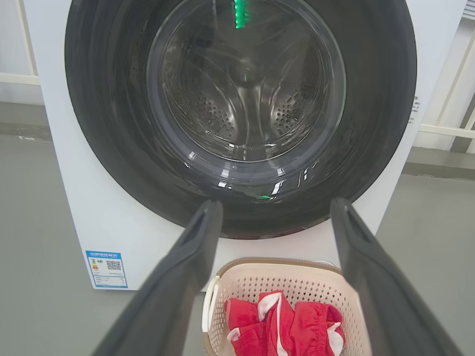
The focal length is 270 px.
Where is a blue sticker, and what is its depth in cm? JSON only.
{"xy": [103, 260], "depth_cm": 57.6}
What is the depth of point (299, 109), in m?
0.491
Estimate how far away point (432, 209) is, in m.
1.227
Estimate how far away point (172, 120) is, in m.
0.476
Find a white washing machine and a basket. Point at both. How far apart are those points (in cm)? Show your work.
White washing machine: pixel (231, 74), depth ≈ 46.2 cm
Basket: pixel (311, 281), depth ≈ 62.4 cm
Gap in the image plane ≈ 43.7 cm
Depth gap = 62.4 − 46.2 = 16.2 cm
Total distance = √(gap in the image plane² + depth gap²) = √(43.7² + 16.2²) = 46.6 cm
